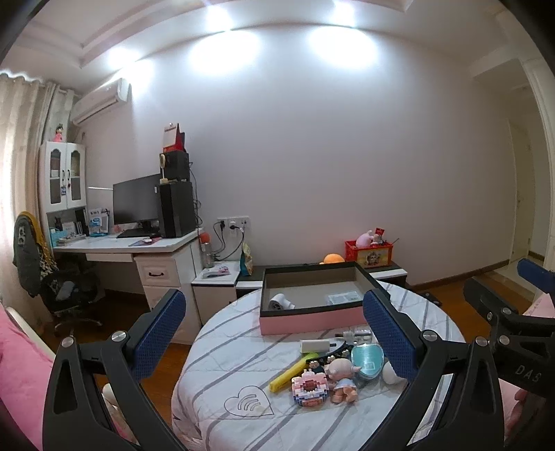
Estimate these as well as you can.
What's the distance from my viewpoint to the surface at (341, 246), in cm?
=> about 160.4 centimeters
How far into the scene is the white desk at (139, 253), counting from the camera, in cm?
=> about 111.2 centimeters
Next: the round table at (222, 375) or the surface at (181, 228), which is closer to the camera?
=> the round table at (222, 375)
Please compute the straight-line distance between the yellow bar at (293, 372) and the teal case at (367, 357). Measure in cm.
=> about 11.6 centimeters
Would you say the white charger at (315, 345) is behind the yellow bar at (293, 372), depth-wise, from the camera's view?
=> yes
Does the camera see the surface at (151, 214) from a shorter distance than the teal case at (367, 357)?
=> no
